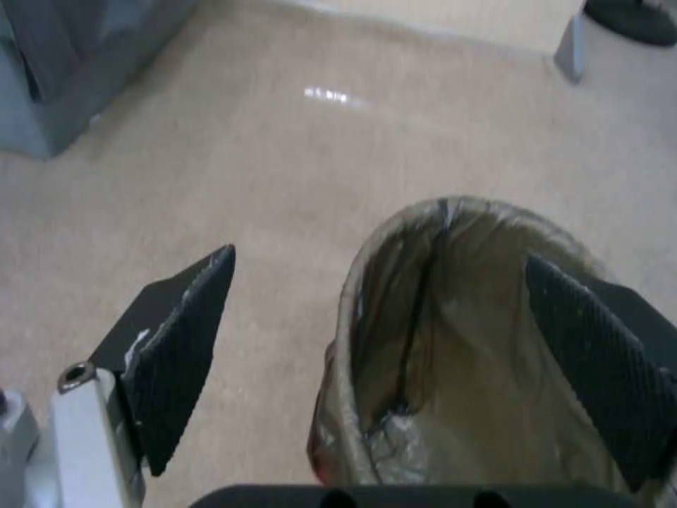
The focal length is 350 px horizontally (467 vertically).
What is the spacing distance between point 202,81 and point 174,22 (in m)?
0.20

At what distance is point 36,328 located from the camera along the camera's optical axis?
0.45 meters

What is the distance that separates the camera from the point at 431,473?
0.43 meters

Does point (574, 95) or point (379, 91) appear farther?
point (574, 95)

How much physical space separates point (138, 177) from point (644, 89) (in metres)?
1.51

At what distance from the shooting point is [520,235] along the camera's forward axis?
304mm

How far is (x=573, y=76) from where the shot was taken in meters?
1.09

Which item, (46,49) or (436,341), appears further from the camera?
(46,49)

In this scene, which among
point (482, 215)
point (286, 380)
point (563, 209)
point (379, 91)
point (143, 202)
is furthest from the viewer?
point (379, 91)

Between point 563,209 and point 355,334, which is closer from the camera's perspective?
point 355,334

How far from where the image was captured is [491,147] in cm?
83.4

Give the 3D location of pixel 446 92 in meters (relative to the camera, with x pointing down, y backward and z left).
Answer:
(-0.341, -0.948, -0.296)

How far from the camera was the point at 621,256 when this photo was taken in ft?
2.24

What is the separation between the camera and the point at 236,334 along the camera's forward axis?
49.2cm

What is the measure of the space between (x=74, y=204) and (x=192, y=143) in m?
0.22

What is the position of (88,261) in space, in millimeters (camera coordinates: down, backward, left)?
(3, -514, 375)

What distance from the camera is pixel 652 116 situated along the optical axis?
1.05m

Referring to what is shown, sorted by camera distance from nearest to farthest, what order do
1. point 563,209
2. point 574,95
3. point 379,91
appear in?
point 563,209 < point 379,91 < point 574,95

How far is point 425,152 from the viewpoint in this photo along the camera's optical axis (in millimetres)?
788

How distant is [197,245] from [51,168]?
0.988 ft

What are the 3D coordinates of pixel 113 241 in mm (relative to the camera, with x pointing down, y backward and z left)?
(-20, -540, 354)

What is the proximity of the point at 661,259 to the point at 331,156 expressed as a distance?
682 mm

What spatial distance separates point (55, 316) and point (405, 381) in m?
0.47
